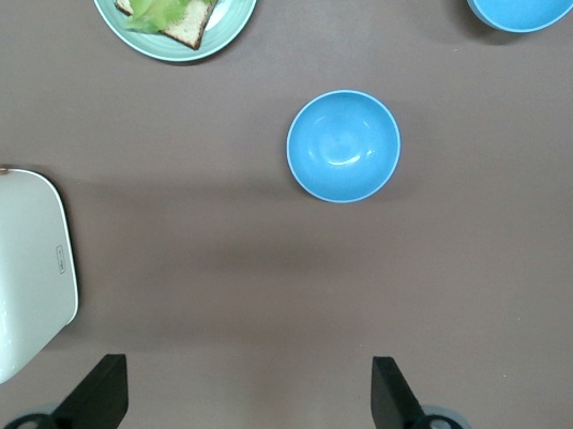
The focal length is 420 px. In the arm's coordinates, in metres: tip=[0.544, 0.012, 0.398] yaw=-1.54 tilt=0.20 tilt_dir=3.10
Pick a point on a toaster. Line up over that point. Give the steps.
Toaster: at (3, 278)
Where the gripper would land: (273, 170)
Error right in the image ≈ -0.279 m
Error up in the image ≈ -0.078 m
Image right, in the arm's axes = (cos(yaw), sin(yaw)) = (cos(-1.54), sin(-1.54)) = (0.031, -1.000)
Image up, in the arm's axes = (-sin(yaw), cos(yaw)) = (1.000, 0.031)
Move = error right × image right + error up × image up = -0.279 × (0.031, -1.000) + (-0.078) × (1.000, 0.031) = (-0.087, 0.277) m
Goal = tip + move = (0.544, 0.012) + (-0.087, 0.277) = (0.457, 0.289) m
Length of the move = √((-0.087)² + 0.277²) = 0.290 m
Lined up before the move (within 0.02 m)? 0.290 ≥ 0.02, so no
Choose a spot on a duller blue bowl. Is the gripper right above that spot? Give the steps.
Duller blue bowl: at (344, 135)
Where the gripper would land: (273, 170)
Error right in the image ≈ 0.091 m
Error up in the image ≈ 0.045 m
Image right, in the arm's axes = (cos(yaw), sin(yaw)) = (cos(-1.54), sin(-1.54)) = (0.031, -1.000)
Image up, in the arm's axes = (-sin(yaw), cos(yaw)) = (1.000, 0.031)
Move = error right × image right + error up × image up = 0.091 × (0.031, -1.000) + 0.045 × (1.000, 0.031) = (0.048, -0.090) m
Goal = tip + move = (0.544, 0.012) + (0.048, -0.090) = (0.592, -0.078) m
Length of the move = √(0.048² + (-0.090)²) = 0.102 m
Lined up (within 0.02 m)? 0.102 ≥ 0.02, so no
